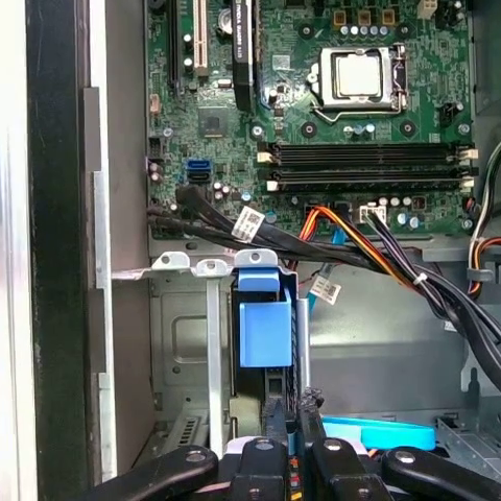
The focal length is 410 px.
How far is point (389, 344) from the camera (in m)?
0.329
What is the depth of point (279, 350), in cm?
16.8
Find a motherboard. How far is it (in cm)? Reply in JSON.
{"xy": [291, 106], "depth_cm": 30.9}
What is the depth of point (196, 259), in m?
0.318
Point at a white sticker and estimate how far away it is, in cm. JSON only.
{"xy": [249, 219], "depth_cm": 23.5}
